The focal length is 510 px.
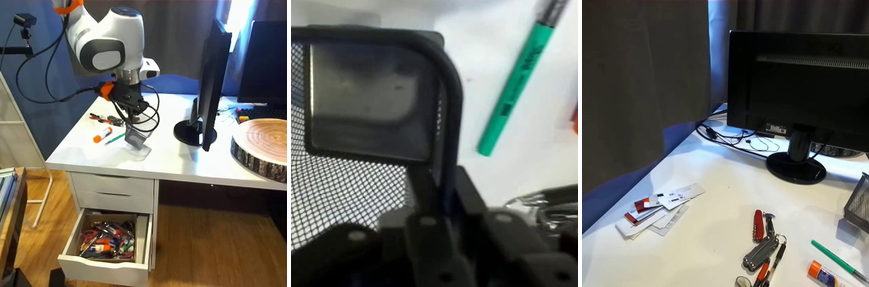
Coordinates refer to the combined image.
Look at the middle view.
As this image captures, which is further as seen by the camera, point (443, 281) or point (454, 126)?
point (454, 126)

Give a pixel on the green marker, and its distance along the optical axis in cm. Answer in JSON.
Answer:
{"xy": [516, 87], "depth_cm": 32.2}

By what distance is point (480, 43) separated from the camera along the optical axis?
0.303 m

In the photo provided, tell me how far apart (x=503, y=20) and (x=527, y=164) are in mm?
117

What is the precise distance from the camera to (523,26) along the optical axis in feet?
1.001

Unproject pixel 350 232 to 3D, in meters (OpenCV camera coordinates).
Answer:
(-0.020, 0.021, 0.119)

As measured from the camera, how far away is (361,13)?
0.881 ft

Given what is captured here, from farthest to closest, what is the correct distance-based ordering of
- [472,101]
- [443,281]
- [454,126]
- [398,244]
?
[472,101], [454,126], [398,244], [443,281]

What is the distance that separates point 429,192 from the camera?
0.149 m

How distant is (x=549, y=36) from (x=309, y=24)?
0.137 meters

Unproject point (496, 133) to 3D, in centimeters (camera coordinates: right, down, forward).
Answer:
(3.8, -0.6, 33.9)

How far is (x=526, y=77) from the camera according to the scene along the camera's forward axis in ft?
1.041

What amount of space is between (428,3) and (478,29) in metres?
0.035

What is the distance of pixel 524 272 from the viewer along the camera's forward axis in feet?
0.342

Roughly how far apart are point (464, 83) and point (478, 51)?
0.87 inches

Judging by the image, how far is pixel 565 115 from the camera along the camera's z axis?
357 mm

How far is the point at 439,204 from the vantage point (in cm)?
14.4

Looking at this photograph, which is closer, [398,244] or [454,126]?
[398,244]
